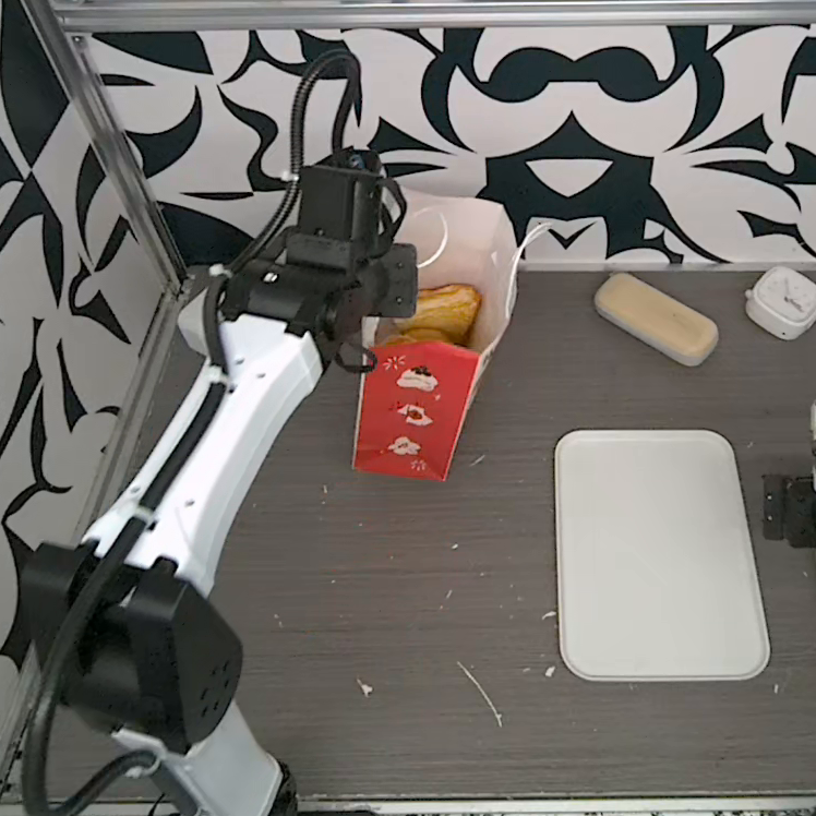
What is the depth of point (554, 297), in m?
1.19
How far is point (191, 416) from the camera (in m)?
0.50
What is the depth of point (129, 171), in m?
1.12
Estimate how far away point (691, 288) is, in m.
1.18
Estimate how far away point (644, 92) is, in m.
1.06
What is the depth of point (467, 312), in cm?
98.3
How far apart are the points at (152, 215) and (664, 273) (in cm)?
75.4
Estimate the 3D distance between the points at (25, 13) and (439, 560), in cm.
77.8
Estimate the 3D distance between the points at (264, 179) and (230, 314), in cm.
65.7
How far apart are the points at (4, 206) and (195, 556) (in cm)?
63.1
